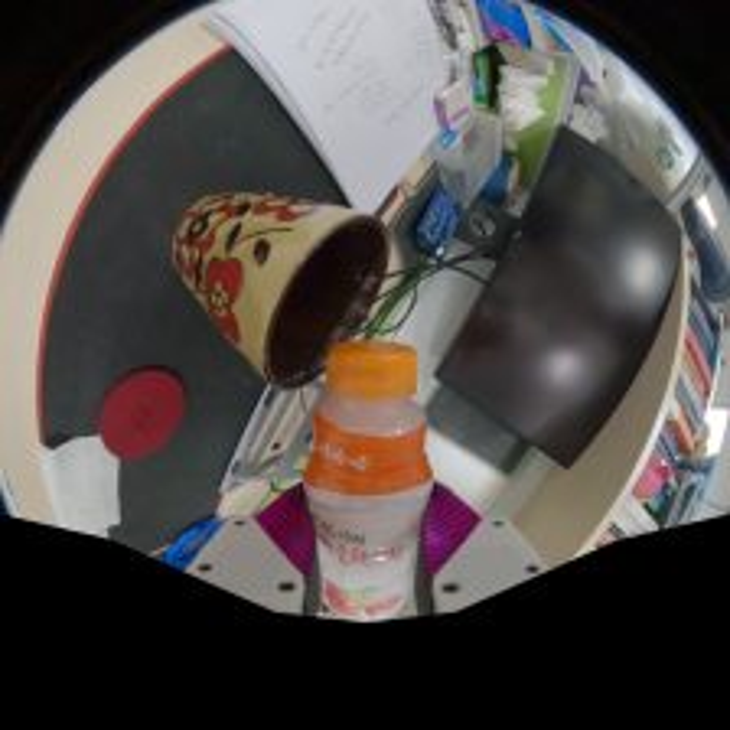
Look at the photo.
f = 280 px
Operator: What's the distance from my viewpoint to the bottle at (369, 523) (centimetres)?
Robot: 9.9 centimetres
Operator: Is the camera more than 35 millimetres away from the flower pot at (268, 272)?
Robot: Yes
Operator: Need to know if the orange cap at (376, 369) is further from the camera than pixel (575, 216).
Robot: No
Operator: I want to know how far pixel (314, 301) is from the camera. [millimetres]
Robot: 164 millimetres
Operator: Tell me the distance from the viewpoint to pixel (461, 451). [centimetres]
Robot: 52.2 centimetres
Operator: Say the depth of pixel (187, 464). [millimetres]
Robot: 249 millimetres
